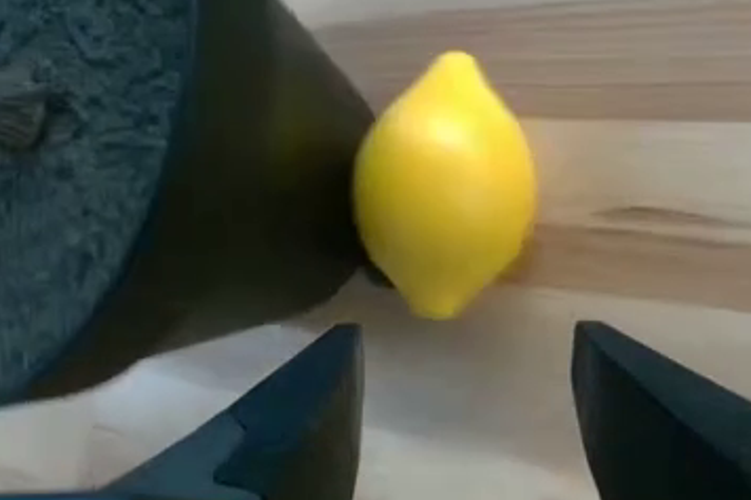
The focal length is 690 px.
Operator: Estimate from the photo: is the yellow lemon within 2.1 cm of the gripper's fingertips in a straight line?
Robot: Nope
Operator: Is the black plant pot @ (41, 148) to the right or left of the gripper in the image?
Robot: Left
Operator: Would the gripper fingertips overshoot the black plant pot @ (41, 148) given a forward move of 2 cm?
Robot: Nope
